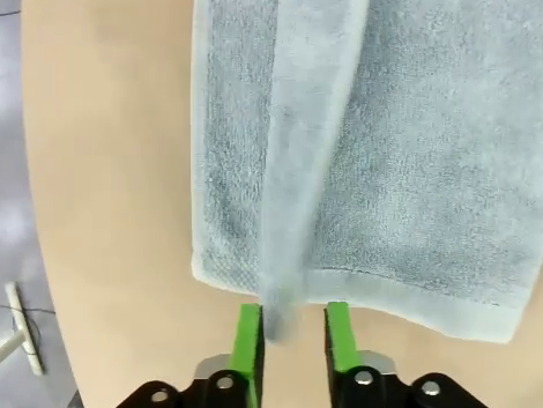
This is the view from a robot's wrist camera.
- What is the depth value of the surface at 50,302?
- About 151.8 centimetres.
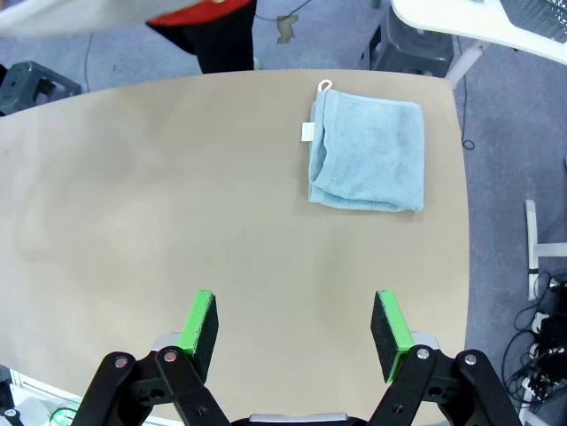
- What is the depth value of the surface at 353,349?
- About 45.1 centimetres.
